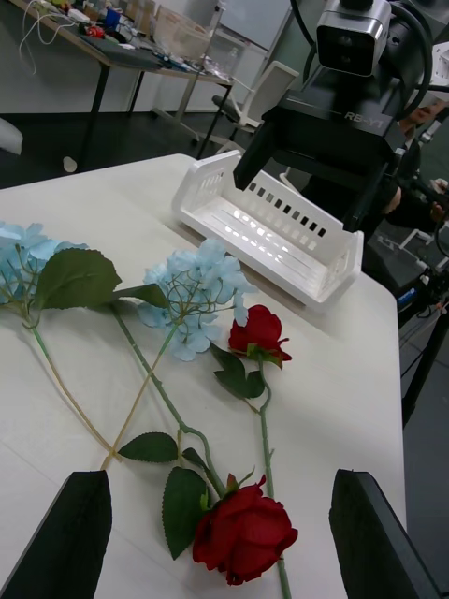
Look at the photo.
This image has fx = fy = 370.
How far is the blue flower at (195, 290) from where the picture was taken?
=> 18.2 in
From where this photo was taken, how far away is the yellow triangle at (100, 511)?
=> not found
